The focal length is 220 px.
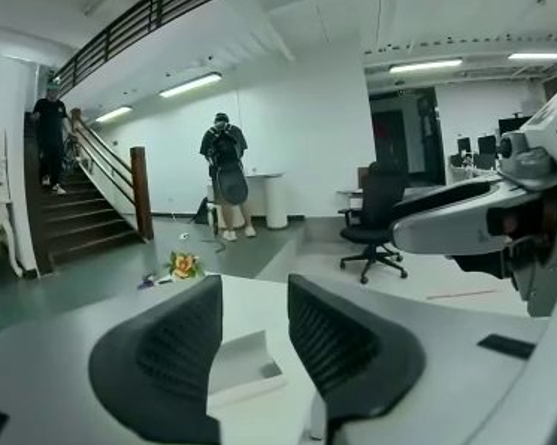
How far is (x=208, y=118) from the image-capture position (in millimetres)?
3260

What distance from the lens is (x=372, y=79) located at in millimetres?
3532

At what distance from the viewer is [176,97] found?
330.9 centimetres

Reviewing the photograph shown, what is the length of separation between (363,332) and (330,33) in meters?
3.432

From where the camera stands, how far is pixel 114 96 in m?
3.056

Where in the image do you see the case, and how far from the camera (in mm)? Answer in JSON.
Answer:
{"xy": [253, 365], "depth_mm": 437}

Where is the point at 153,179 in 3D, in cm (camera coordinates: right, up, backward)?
(-236.0, 72.2, -380.8)

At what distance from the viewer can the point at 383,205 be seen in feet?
7.739

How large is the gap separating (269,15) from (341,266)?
269.9 centimetres

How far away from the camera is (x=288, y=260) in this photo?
8.432 ft

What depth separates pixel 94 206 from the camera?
2.671 m

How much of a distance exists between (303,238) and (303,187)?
27.82 inches

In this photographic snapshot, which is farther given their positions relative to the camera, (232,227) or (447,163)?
(447,163)

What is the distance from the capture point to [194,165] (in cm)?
351.0

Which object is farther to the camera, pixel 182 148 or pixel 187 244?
pixel 182 148

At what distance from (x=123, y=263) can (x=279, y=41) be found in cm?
305.6

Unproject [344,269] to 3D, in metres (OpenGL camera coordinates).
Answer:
(0.687, -0.506, -2.417)

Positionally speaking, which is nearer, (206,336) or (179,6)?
(206,336)
